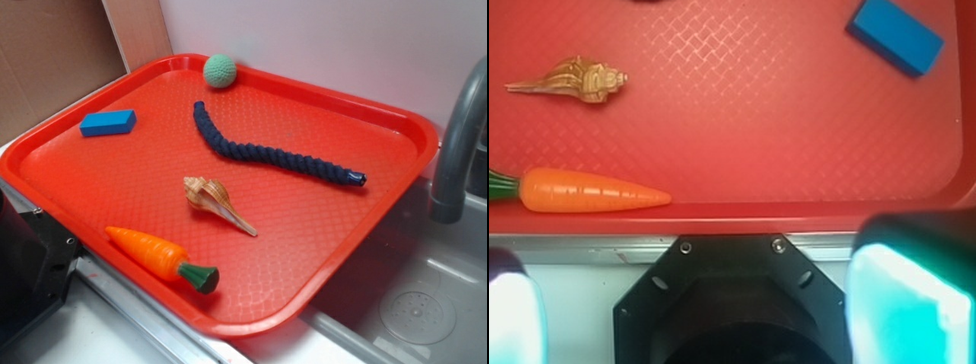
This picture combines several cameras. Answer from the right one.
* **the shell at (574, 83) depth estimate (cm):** 25.7
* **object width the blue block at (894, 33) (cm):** 3.4
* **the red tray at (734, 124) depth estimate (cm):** 28.8
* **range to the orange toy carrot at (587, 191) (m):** 0.265
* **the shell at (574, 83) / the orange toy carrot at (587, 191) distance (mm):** 68
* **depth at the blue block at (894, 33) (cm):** 28.0
